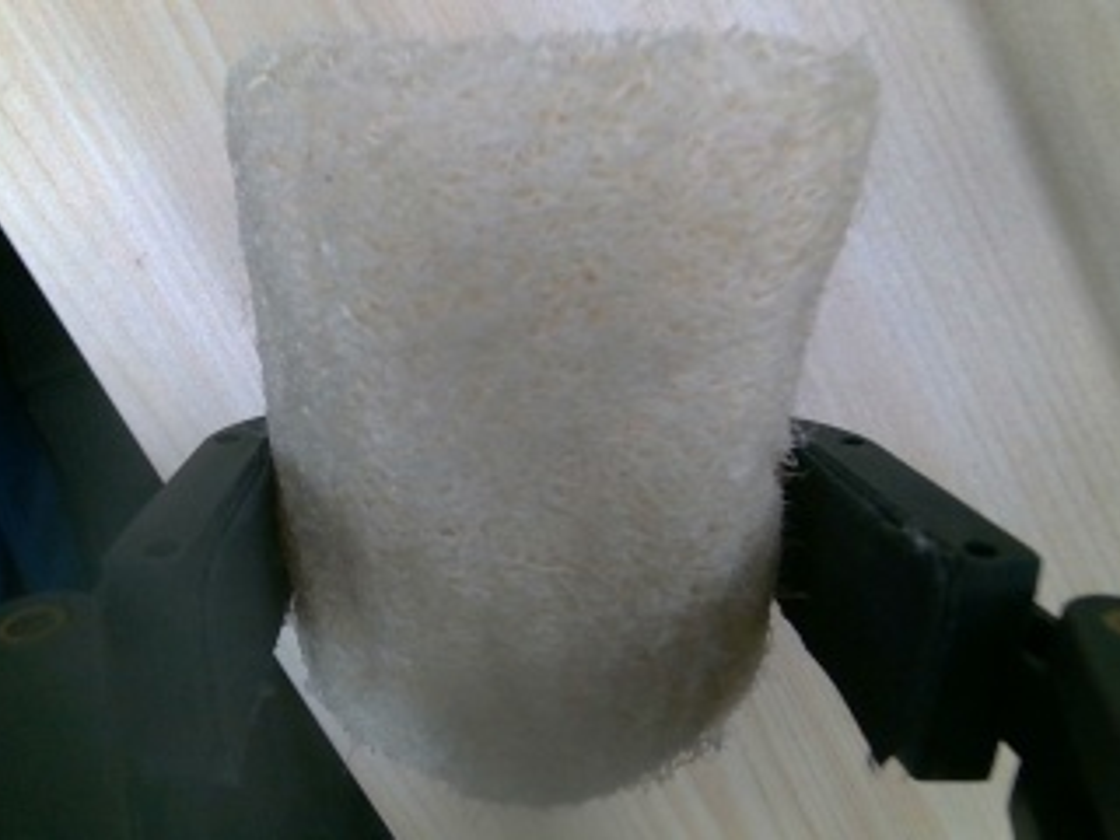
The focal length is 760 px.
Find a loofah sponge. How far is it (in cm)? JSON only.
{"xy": [544, 383], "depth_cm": 6.4}
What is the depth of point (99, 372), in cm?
16.1
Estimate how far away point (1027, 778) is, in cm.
6.6
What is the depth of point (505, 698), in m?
0.08
